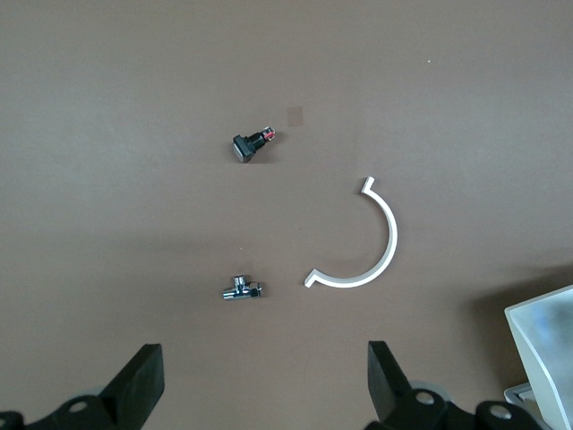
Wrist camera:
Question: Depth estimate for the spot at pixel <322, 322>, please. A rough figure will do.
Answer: 56cm

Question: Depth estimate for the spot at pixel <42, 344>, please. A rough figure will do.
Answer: 60cm

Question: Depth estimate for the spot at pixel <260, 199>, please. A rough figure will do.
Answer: 55cm

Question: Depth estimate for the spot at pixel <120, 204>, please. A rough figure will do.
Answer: 56cm

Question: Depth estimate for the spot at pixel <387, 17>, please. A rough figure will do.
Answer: 51cm

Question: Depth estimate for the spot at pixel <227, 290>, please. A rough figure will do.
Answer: 56cm

